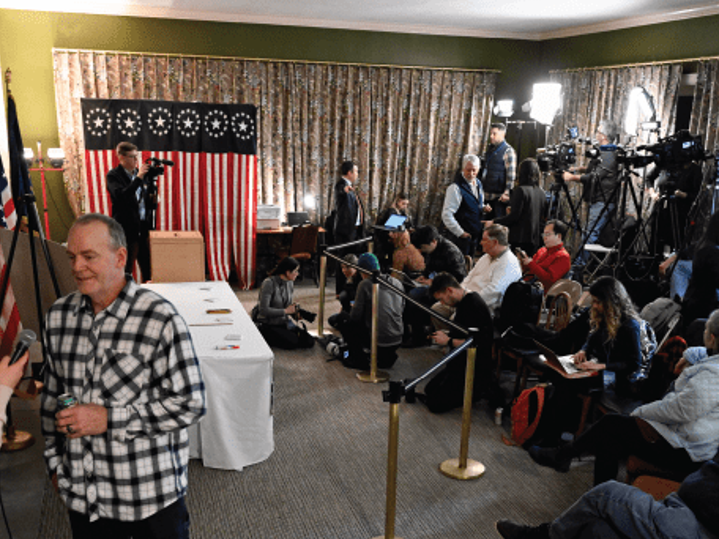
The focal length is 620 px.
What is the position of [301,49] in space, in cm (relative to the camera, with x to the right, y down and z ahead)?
(-70, -264, 740)

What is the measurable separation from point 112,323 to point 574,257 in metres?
6.52

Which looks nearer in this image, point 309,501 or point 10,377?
point 10,377

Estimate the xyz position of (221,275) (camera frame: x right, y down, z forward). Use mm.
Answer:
(-1601, 64, 7062)

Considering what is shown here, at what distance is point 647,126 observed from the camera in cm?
644

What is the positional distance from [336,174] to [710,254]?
4.46 metres

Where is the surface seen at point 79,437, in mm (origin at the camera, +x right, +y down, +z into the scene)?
(-748, 449, 1603)

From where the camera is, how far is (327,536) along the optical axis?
2.82 meters

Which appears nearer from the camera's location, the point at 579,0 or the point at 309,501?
the point at 309,501

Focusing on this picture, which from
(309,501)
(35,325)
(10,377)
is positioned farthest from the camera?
(35,325)

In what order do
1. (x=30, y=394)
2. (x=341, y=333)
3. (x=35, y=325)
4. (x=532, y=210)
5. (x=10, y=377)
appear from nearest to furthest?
(x=10, y=377)
(x=30, y=394)
(x=35, y=325)
(x=341, y=333)
(x=532, y=210)

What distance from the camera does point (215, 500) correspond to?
9.92 feet

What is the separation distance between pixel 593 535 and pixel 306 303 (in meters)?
4.53

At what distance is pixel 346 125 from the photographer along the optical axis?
7.73m

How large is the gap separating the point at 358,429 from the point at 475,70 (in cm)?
578

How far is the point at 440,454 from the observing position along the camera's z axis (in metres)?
3.63

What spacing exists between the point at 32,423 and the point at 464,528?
8.62ft

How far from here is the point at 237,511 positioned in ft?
9.68

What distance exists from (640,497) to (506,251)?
266 cm

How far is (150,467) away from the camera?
1657mm

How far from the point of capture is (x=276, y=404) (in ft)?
13.6

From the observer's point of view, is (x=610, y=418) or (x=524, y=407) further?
(x=524, y=407)

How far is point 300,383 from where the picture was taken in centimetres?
452
